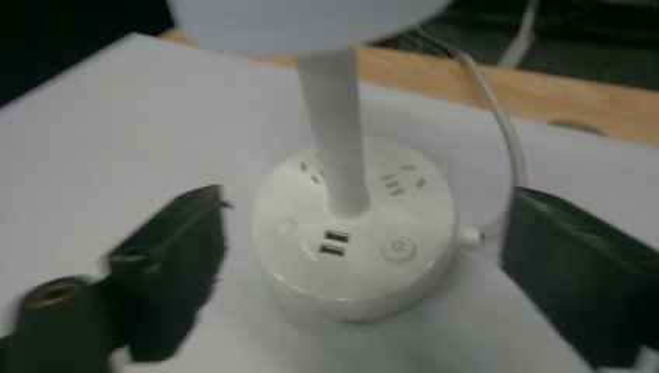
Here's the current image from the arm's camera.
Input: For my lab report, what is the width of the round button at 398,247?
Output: 1.6 cm
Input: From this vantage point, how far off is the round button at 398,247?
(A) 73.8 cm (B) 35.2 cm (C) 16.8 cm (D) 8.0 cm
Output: (C)
